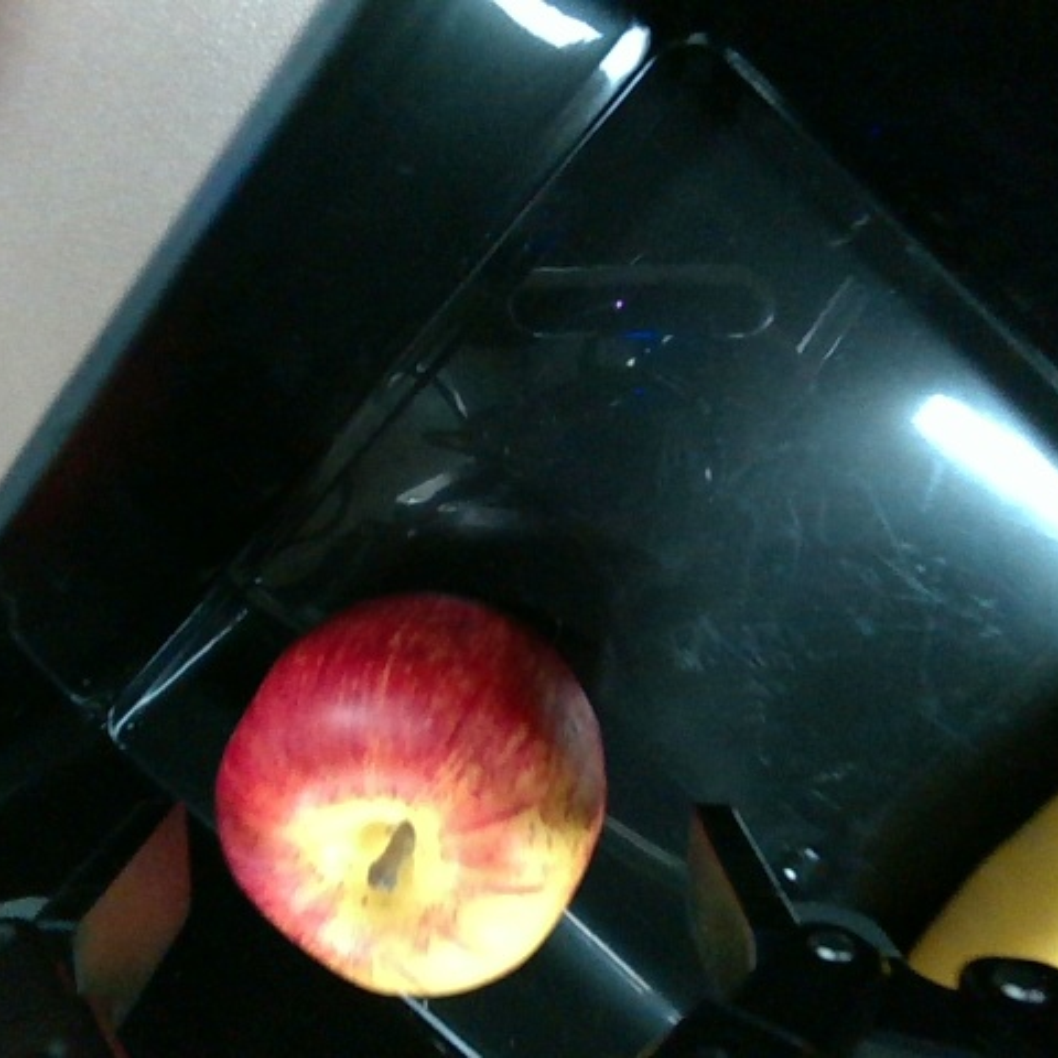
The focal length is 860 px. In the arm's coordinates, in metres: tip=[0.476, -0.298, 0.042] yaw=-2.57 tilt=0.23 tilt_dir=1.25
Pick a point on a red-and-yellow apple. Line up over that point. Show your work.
Red-and-yellow apple: pixel (411, 790)
Where the gripper would land: (438, 861)
Error right in the picture ≈ 0.002 m
Error up in the picture ≈ 0.026 m
Picture right, in the arm's axes = (cos(yaw), sin(yaw)) = (cos(-2.57), sin(-2.57)) = (-0.841, -0.541)
Picture up, in the arm's axes = (-sin(yaw), cos(yaw)) = (0.541, -0.841)
Move = error right · picture right + error up · picture up = 0.002 · (-0.841, -0.541) + 0.026 · (0.541, -0.841) = (0.012, -0.023) m
New position = tip + move = (0.476, -0.298) + (0.012, -0.023) = (0.488, -0.321) m
Length of the move = √(0.012² + (-0.023)²) = 0.026 m
Already lined up (within 0.02 m)? 0.026 ≥ 0.02, so no
